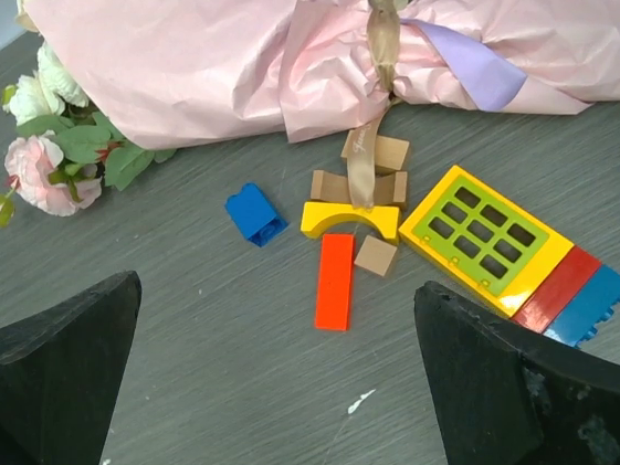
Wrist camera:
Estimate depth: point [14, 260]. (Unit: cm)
48.0
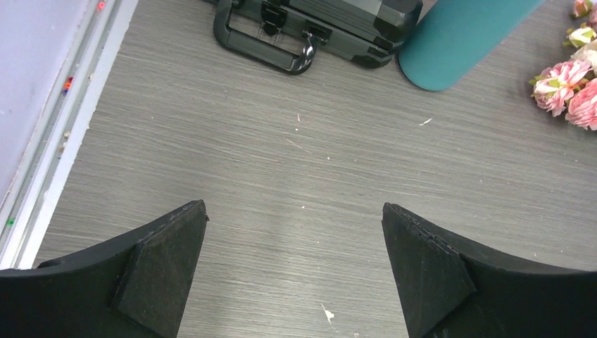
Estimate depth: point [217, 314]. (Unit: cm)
33.0
